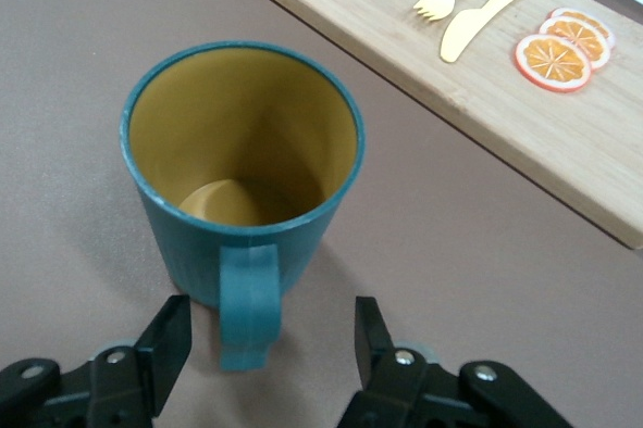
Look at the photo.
If you pan a magnifier downward starting at the photo's top edge, which of the cup or the handle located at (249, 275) does it pass over first?
Options: the cup | the handle
the cup
Suppose a cable pulls the handle and the cup toward the lens at the same speed. Does the handle arrive first?
Options: no | yes
yes
If a waterline drawn on the image rose steadily from its bottom edge, which of the handle or the cup would it reach last?
Options: the handle | the cup
the cup
